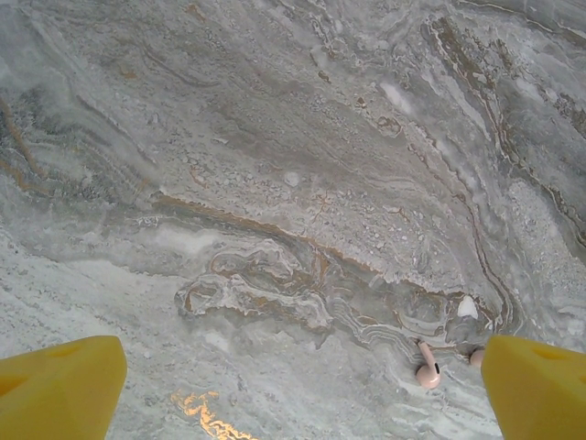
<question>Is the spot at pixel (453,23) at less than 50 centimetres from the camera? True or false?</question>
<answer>true</answer>
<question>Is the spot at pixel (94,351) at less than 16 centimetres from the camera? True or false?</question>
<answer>true</answer>
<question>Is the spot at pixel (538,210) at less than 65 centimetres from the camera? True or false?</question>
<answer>true</answer>
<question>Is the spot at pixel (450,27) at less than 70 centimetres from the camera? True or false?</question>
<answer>true</answer>
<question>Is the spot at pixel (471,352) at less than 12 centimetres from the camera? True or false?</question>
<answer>false</answer>
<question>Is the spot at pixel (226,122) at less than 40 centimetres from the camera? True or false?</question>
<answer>true</answer>
